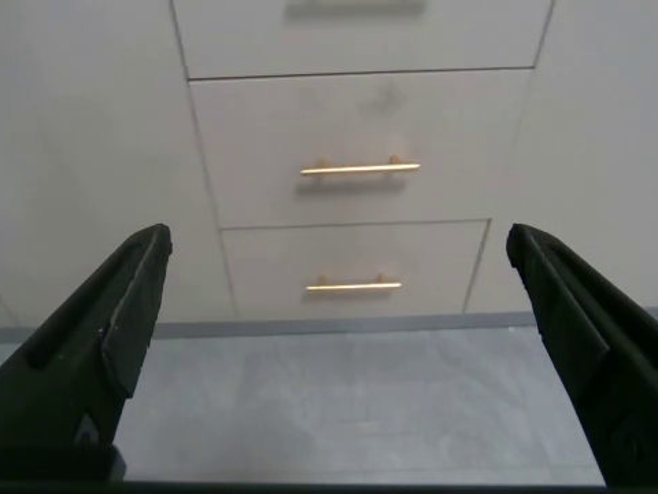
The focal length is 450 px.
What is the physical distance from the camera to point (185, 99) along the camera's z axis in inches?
22.05

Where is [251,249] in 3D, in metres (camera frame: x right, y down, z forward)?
(-0.132, 0.003, 0.757)

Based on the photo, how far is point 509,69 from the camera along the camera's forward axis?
561 millimetres

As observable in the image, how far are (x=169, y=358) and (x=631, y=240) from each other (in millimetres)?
855

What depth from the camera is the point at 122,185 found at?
2.131 ft

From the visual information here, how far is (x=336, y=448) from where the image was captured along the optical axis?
74.1 centimetres

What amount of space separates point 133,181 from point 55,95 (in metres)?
0.149

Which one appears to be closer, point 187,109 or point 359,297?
point 187,109

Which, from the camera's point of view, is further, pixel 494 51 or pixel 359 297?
pixel 359 297

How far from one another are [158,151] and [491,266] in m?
0.591

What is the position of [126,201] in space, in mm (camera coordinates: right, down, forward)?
(-308, -70, 669)

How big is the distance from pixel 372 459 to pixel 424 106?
54.6 centimetres

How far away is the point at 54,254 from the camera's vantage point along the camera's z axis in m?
0.741

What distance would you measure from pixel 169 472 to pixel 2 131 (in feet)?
1.835

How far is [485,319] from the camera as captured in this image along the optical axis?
89.2 centimetres

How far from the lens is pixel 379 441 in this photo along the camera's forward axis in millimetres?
750

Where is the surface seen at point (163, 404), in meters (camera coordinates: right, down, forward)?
(-0.292, 0.276, 0.777)

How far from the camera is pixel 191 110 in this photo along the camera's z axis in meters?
0.572

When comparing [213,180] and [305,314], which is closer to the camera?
[213,180]

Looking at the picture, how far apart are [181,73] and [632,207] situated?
2.339ft

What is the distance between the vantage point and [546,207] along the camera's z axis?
72.6 cm
